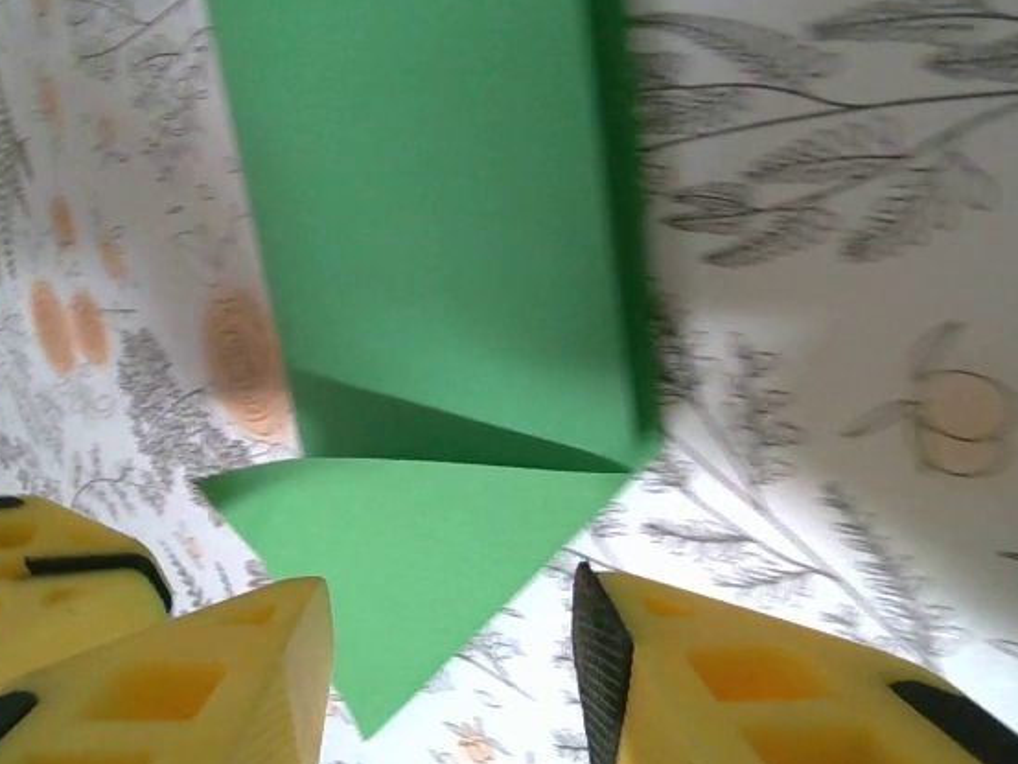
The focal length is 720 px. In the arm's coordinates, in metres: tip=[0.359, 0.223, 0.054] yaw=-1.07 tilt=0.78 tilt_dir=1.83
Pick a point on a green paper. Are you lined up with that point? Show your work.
Green paper: at (420, 43)
Going straight down, the gripper lands at: (619, 494)
Offset right in the image ≈ -0.042 m
Offset up in the image ≈ 0.075 m
Image right, in the arm's axes = (cos(yaw), sin(yaw)) = (cos(-1.07), sin(-1.07)) = (0.480, -0.877)
Image up, in the arm's axes = (-sin(yaw), cos(yaw)) = (0.877, 0.480)
Move = offset right · image right + offset up · image up = -0.042 · (0.480, -0.877) + 0.075 · (0.877, 0.480) = (0.046, 0.073) m
Target = tip + move = (0.359, 0.223) + (0.046, 0.073) = (0.405, 0.296) m
Distance to move = √(0.046² + 0.073²) = 0.086 m
Lined up (within 0.02 m)? 0.086 ≥ 0.02, so no
